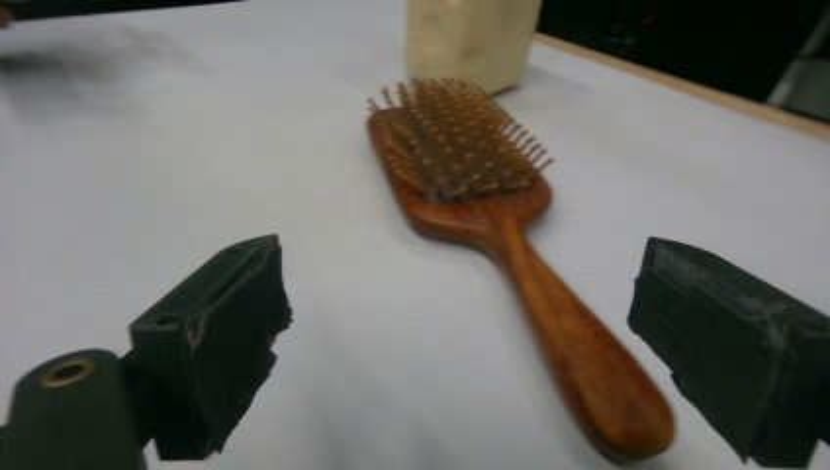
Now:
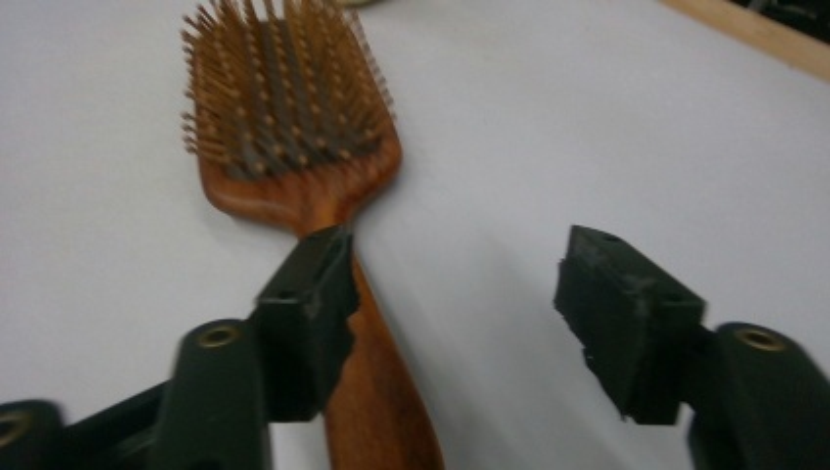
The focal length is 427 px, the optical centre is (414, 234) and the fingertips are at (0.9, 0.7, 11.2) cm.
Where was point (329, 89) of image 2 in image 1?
[494, 146]
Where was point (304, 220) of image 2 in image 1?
[494, 232]
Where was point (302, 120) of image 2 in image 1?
[477, 165]
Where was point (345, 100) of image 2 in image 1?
[506, 153]
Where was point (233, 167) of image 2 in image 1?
[431, 194]
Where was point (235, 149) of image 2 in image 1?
[430, 182]
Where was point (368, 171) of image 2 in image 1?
[533, 201]
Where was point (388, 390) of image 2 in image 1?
[607, 342]
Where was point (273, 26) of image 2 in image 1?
[439, 104]
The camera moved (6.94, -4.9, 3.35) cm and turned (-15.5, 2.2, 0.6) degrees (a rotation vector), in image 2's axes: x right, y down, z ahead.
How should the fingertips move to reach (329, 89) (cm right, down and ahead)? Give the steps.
Match in image 1: (494, 146)
Lens distortion: small
With the camera's turn undone = (494, 146) rotated by (15.5, -2.2, -0.6) degrees = (483, 15)
Parallax in x = 483 - 329 = 154 px
Pixels from centre = 483 - 414 = 69 px
Depth = (focal length * move right - pixels from centre * move ahead) / parallax = (427 * 6.94 - 69 * 3.35) / 154 = (2963.38 - 231.15) / 154 = 2732.23 / 154 = 17.7 cm
Right of the camera = (x - centre x) * depth / focal length = (329 - 414) * 17.7 / 427 = -3.5 cm
Down from the camera = (y - centre y) * depth / focal length = (89 - 234) * 17.7 / 427 = -6.0 cm
From the fingertips = (right, down, depth) - fingertips = (-3.5, -6.0, 17.7) - (0.9, 0.7, 11.2) = (-4.4, -6.7, 6.5) cm
Between the fingers? no
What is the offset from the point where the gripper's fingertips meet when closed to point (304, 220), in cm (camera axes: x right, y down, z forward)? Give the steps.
Match in image 1: (494, 232)
Lens distortion: small
With the camera's turn undone = (494, 232) rotated by (15.5, -2.2, -0.6) degrees = (479, 113)
Parallax in x = 479 - 304 = 175 px
Pixels from centre = 479 - 414 = 65 px
Depth = (focal length * move right - pixels from centre * move ahead) / parallax = (427 * 6.94 - 65 * 3.35) / 175 = (2963.38 - 217.75) / 175 = 2745.63 / 175 = 15.7 cm
Right of the camera = (x - centre x) * depth / focal length = (304 - 414) * 15.7 / 427 = -4.0 cm
Down from the camera = (y - centre y) * depth / focal length = (220 - 234) * 15.7 / 427 = -0.5 cm
From the fingertips = (right, down, depth) - fingertips = (-4.0, -0.5, 15.7) - (0.9, 0.7, 11.2) = (-4.9, -1.2, 4.5) cm
Between the fingers? no
